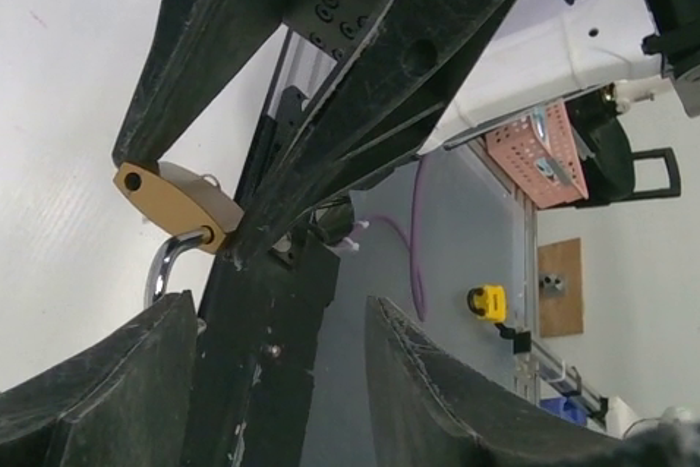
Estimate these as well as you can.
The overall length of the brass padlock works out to 37 mm.
